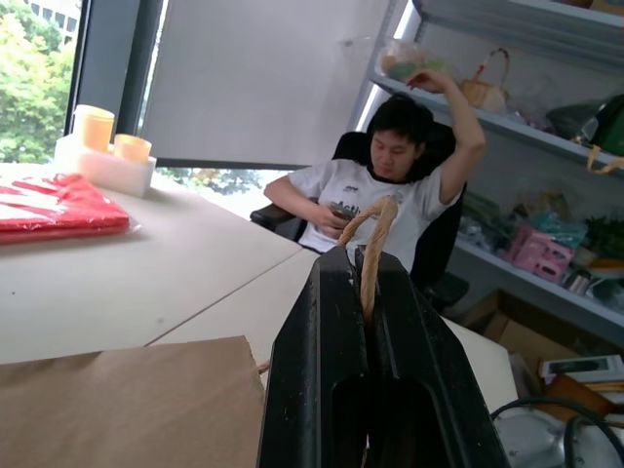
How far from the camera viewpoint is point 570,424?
0.257 meters

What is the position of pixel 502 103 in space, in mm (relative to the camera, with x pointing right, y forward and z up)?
(698, 1398, 482)

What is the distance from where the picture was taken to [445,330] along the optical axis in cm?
6.8

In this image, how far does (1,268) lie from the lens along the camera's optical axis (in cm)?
38.2

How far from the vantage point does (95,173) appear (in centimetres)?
62.1

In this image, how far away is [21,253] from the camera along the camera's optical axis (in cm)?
41.5

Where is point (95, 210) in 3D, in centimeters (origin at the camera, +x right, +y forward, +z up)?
(-29.1, 51.0, 3.3)

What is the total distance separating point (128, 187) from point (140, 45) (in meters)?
0.461

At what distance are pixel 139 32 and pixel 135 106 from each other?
0.560 feet

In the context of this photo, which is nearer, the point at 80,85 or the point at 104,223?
the point at 104,223

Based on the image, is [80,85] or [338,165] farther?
[338,165]

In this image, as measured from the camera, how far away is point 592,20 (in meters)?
1.206

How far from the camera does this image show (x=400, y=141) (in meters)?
1.109

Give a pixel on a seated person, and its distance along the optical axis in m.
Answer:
(390, 186), 1.210 m

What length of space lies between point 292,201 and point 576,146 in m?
0.993

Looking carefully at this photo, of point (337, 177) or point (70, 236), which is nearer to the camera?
point (70, 236)

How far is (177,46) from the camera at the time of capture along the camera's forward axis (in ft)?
3.156

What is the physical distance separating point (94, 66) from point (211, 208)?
538 millimetres
